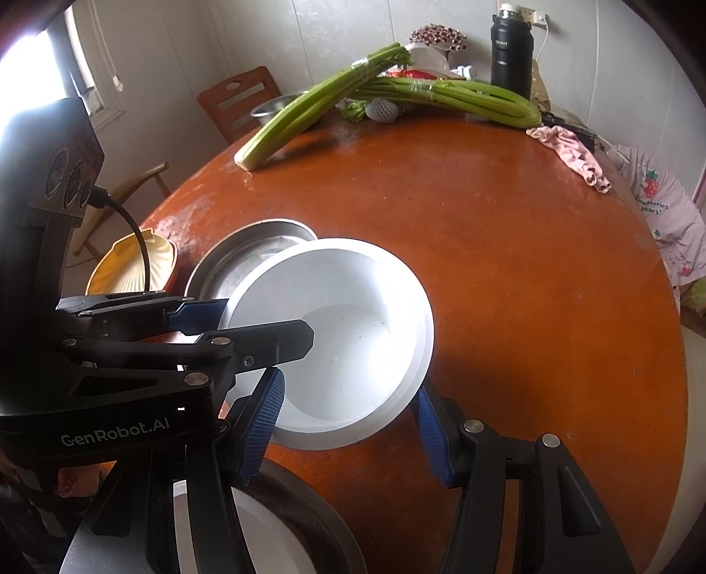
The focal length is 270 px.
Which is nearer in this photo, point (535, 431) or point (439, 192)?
point (535, 431)

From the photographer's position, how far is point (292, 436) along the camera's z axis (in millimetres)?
99

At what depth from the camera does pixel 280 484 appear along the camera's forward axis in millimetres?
109

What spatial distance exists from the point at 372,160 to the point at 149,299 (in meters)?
0.33

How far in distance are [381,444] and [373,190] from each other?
0.27 m

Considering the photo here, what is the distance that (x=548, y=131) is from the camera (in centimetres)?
30.3

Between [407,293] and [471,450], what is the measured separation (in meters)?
0.07

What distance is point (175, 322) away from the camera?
0.12m

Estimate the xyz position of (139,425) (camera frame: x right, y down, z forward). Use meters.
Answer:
(-0.050, 0.030, 0.046)

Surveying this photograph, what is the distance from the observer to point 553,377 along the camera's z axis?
0.503ft

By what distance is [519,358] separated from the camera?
16.8cm

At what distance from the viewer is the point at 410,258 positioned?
9.26 inches

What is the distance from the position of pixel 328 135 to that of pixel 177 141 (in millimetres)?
972

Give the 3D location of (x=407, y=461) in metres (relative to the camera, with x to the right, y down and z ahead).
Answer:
(0.037, 0.099, 0.145)

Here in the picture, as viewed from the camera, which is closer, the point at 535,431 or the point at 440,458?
the point at 440,458

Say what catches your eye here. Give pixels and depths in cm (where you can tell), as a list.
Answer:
- wooden chair (238, 97): 91.1 cm
- white plate (247, 530)
- steel pan (247, 261): 26.3 cm
- white bowl (336, 336): 16.0 cm

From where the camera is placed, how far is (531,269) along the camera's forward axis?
0.21 m

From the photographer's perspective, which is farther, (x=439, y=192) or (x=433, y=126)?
(x=433, y=126)
